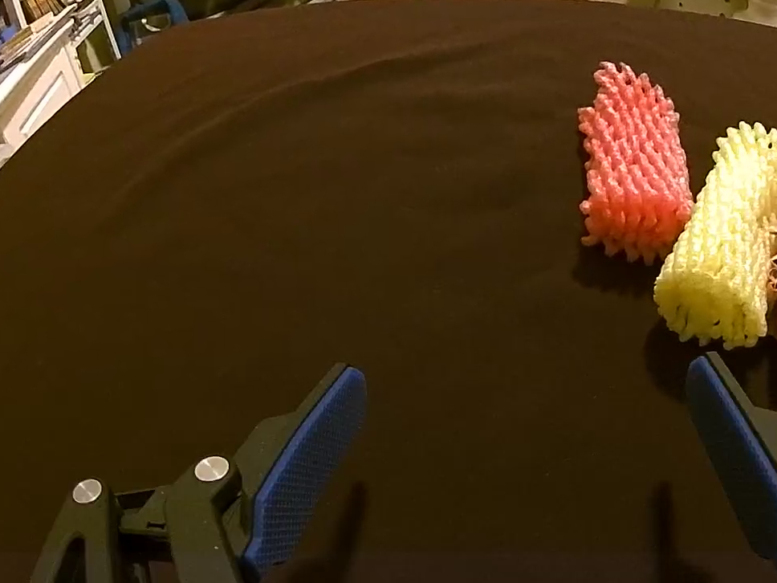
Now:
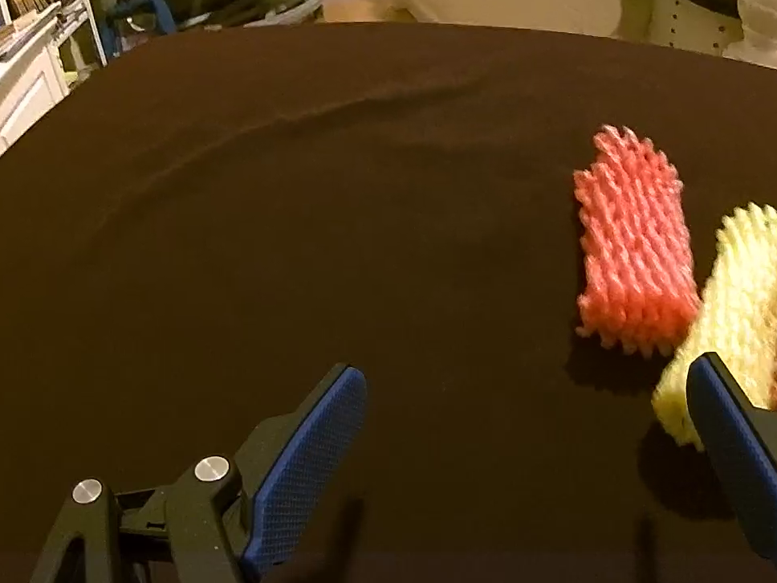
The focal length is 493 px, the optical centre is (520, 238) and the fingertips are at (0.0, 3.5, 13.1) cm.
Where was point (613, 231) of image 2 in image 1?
[613, 148]
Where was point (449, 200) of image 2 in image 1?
[462, 140]
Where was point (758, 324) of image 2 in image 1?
[749, 218]
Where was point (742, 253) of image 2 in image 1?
[733, 162]
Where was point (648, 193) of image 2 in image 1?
[645, 119]
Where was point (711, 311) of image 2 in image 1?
[704, 207]
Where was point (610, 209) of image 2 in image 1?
[609, 131]
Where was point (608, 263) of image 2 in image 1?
[607, 172]
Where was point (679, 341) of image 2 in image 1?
[676, 239]
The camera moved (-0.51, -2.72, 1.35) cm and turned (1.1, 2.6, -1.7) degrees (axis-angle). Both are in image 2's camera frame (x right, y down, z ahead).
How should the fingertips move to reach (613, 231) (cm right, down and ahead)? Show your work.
Same point in image 1: (613, 148)
Lens distortion: small
Without the rotation = (613, 148) rotated by (-1.1, -2.6, 1.7) degrees = (592, 161)
Parallax in y = 161 - 231 = -70 px
Pixels from centre = 161 - 238 = -77 px
Depth = (focal length * move down - pixels from centre * move ahead) / parallax = (493 * (-2.72) - (-77) * 1.35) / (-70) = (-1340.96 - (-103.95)) / (-70) = -1237.01 / (-70) = 17.7 cm
Right of the camera = (x - centre x) * depth / focal length = (613 - 520) * 17.7 / 493 = 3.3 cm
Down from the camera = (y - centre y) * depth / focal length = (231 - 238) * 17.7 / 493 = -0.3 cm
Offset = (right, down, depth) - fingertips = (3.3, -0.3, 17.7) - (0.0, 3.5, 13.1) = (3.3, -3.8, 4.6) cm
Would the fingertips close on that exact spot? no
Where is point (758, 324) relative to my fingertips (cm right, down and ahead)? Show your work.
Same point in image 1: (749, 218)
Lens distortion: too large to triangulate
Depth by eye: about 13.4 cm
Right of the camera: about 7.1 cm
Down from the camera: about 2.6 cm
Offset = (right, down, depth) - fingertips = (7.1, 2.6, 13.4) - (0.0, 3.5, 13.1) = (7.1, -0.9, 0.3) cm
Would the fingertips close on that exact spot? no
